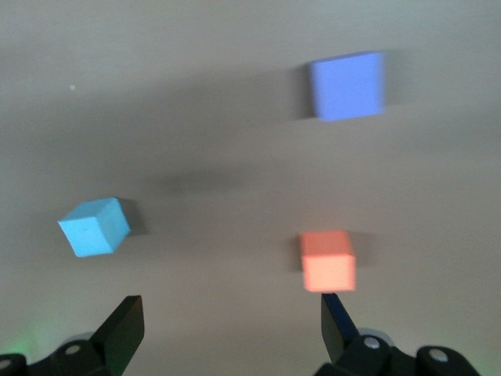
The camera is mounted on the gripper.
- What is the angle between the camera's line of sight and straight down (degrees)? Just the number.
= 27
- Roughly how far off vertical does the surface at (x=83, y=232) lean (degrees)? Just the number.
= 85
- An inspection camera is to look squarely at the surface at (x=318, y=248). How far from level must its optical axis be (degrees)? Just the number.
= 0
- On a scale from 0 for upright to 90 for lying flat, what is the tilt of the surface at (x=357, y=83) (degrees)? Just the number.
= 89
